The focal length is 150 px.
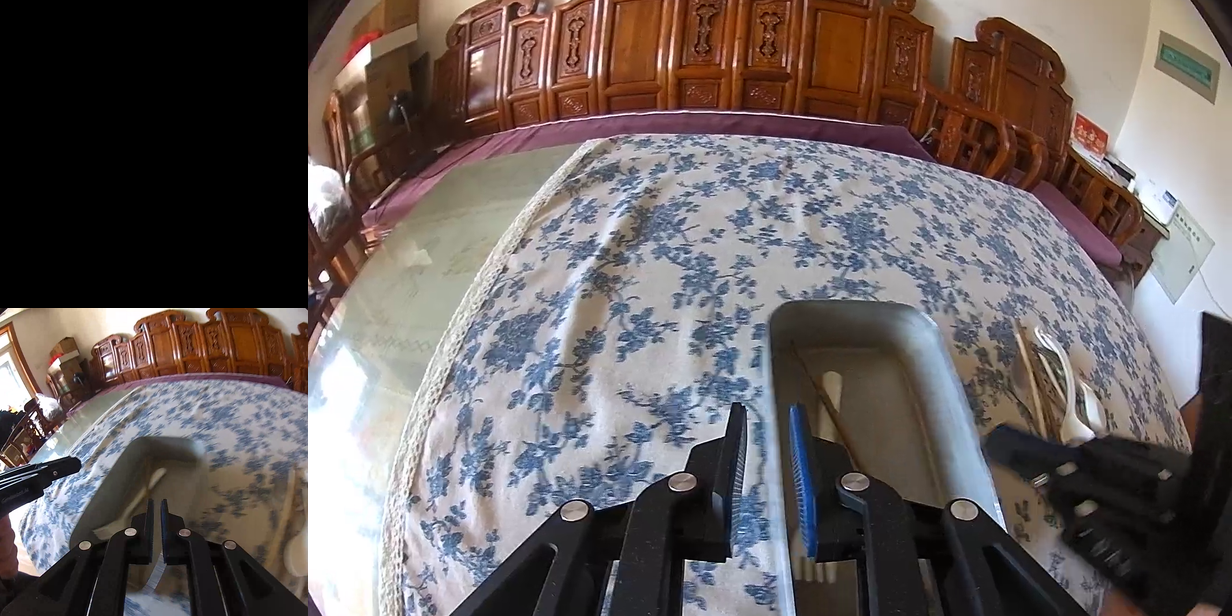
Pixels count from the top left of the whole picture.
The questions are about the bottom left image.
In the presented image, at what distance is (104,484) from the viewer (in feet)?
0.65

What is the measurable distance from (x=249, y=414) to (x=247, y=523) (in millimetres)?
274

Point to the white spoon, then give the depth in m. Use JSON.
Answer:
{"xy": [150, 483], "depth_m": 0.230}

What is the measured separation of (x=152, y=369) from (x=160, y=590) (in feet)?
4.93

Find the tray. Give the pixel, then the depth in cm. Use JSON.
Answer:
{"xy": [122, 474], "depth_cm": 22.7}

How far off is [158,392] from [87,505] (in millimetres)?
499

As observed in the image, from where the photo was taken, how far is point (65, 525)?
223mm

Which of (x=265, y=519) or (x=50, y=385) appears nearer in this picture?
(x=265, y=519)

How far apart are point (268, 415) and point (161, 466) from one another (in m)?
0.31

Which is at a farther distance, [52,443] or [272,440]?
[52,443]

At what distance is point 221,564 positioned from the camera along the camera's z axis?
58mm

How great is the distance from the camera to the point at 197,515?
0.18 metres

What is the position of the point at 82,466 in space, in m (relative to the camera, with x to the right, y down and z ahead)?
(-0.177, 0.010, 0.332)

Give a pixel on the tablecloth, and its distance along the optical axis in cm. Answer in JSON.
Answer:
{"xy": [228, 419], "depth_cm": 29.6}

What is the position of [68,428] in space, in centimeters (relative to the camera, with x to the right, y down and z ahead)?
(-41.9, -16.7, 61.5)

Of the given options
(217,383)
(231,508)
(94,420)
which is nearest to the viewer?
(231,508)

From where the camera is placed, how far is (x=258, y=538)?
4.97 inches

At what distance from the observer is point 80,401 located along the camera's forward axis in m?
1.45

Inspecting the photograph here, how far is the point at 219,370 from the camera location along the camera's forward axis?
0.92 meters

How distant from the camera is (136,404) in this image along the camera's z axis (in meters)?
0.51
